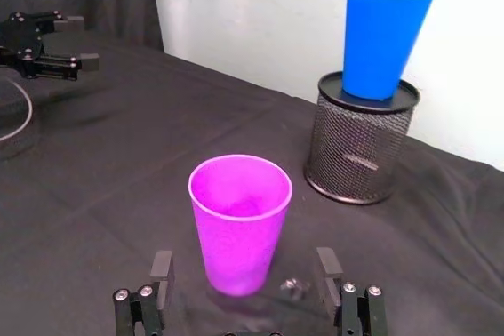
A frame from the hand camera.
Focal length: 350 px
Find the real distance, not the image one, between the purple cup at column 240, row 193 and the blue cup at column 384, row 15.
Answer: I get 6.5 in.
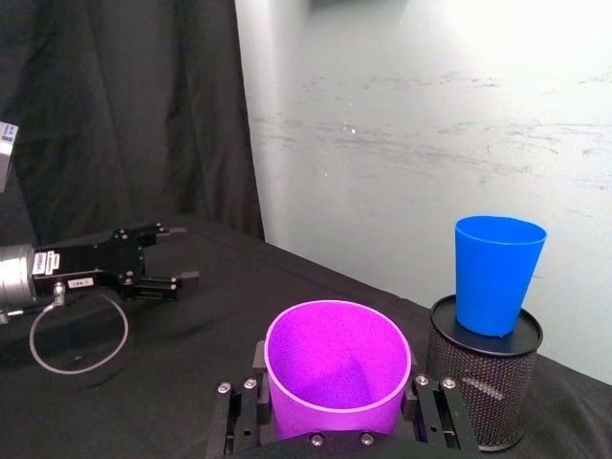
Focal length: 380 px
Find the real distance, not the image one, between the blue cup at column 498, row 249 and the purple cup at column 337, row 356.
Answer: I get 6.1 in.
